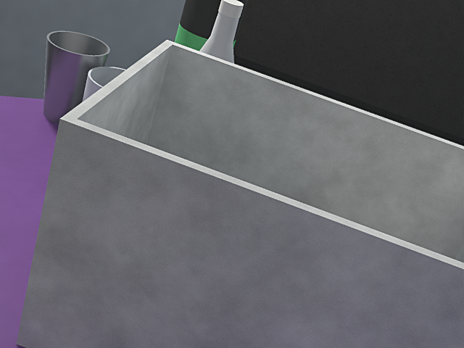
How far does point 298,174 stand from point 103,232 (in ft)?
0.93

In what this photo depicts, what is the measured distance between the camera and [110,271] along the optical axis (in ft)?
1.81

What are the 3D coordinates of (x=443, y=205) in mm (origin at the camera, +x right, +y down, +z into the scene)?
(223, 33, 736)

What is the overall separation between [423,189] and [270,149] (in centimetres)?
16.6

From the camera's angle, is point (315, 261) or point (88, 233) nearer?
point (315, 261)

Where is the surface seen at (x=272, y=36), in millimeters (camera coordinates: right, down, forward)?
(240, -804, 4080)

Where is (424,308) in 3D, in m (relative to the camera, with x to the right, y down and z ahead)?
(0.139, 0.097, 0.503)

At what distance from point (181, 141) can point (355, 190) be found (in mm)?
197

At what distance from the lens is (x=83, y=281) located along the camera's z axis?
561mm

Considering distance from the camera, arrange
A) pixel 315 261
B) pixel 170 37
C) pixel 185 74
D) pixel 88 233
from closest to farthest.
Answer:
pixel 315 261, pixel 88 233, pixel 185 74, pixel 170 37

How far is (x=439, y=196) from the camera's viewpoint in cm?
73.3

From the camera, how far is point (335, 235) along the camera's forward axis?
0.50 m

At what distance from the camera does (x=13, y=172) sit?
84.1 centimetres

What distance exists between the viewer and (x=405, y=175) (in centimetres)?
73.1

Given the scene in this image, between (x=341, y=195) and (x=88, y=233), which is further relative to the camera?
(x=341, y=195)

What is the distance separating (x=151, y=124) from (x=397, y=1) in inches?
131.96

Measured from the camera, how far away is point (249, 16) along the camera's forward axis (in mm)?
4067

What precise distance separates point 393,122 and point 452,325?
267mm

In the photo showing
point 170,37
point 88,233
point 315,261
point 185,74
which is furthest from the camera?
point 170,37

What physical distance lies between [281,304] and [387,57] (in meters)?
3.63

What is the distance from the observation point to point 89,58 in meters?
0.94

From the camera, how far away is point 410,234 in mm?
757

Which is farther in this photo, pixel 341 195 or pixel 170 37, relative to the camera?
pixel 170 37
